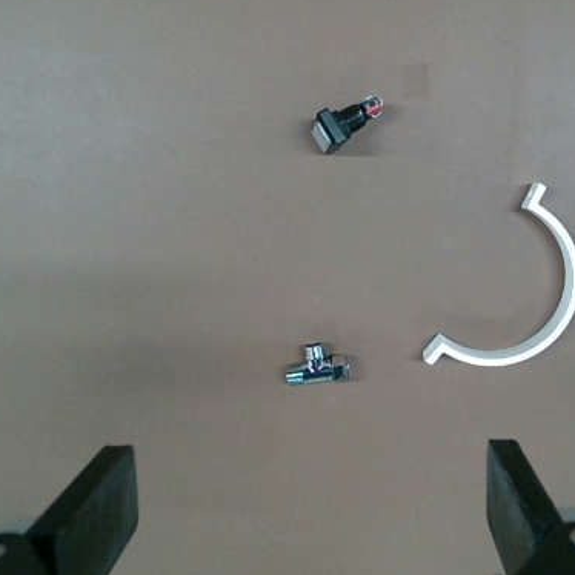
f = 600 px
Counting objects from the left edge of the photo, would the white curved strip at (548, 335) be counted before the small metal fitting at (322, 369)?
no
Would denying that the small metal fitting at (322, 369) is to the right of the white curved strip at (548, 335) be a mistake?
no
